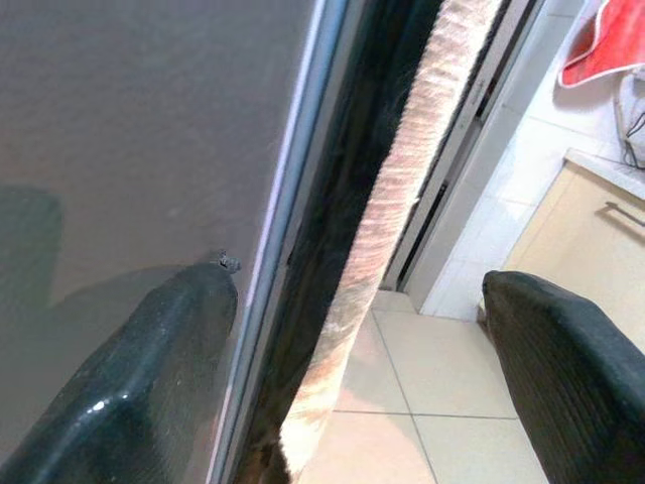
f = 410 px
1. Not the pixel distance, the real one: how far is the point at (583, 374) from the point at (263, 232)?
7.5 cm.
2. checking depth order, the point at (583, 374) or the point at (405, 189) nearer the camera?
The point at (583, 374).
3. Please report the distance between the lens and the point at (25, 291).
10.2 cm.
4. Give me the depth of the point at (263, 232).
10.7 cm.
5. the depth at the point at (29, 90)?
8.2 cm.
